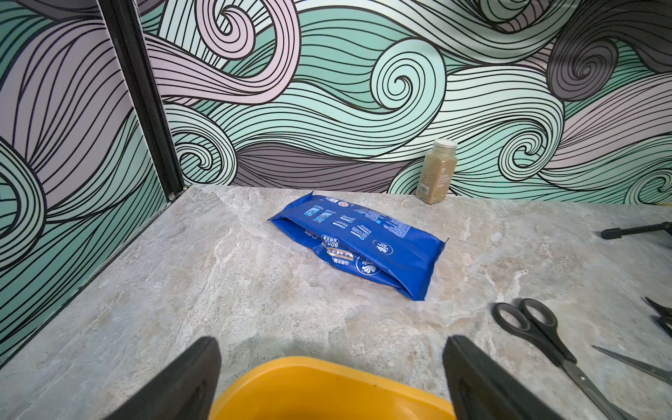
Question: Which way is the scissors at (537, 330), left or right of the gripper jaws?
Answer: Right

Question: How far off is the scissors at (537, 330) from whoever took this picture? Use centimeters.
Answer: 24 centimeters

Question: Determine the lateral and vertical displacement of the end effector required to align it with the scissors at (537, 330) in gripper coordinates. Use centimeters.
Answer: Right: 21 centimeters, down: 12 centimeters

